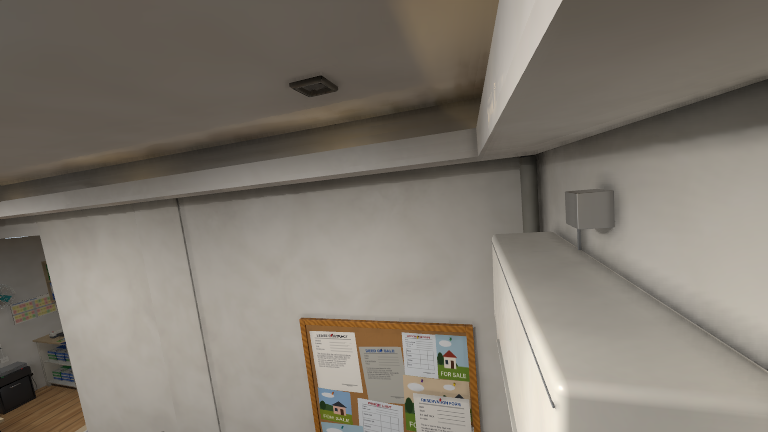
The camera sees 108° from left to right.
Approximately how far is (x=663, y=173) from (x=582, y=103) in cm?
23.4

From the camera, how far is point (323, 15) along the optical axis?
41.3 cm

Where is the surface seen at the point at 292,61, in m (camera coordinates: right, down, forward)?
(-0.177, -0.299, 0.545)

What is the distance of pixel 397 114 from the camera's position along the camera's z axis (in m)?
1.02

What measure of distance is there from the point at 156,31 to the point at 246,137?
793 mm

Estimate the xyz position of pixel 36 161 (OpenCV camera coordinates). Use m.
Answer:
(-1.470, -0.231, 1.188)

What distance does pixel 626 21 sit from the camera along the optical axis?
0.380 ft

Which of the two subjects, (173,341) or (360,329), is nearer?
(360,329)

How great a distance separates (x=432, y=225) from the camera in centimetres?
124.3

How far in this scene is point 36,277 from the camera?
486.9 cm

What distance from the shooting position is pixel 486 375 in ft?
4.15

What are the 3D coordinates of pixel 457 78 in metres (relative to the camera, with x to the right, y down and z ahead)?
(0.192, -0.360, 0.736)

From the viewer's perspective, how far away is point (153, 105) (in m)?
0.70

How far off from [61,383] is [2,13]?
7.32 m

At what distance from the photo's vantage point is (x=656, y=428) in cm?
24.6

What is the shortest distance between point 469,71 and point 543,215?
2.013ft

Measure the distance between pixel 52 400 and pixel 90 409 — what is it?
3988mm

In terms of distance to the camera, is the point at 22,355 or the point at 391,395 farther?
the point at 22,355

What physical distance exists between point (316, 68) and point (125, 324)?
93.35 inches

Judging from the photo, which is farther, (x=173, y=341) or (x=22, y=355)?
(x=22, y=355)

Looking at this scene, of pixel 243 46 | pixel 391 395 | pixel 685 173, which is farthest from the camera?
pixel 391 395

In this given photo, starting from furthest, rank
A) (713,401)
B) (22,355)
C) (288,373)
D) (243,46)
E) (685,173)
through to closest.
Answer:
(22,355) > (288,373) > (243,46) > (685,173) > (713,401)

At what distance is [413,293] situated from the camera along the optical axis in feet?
4.30
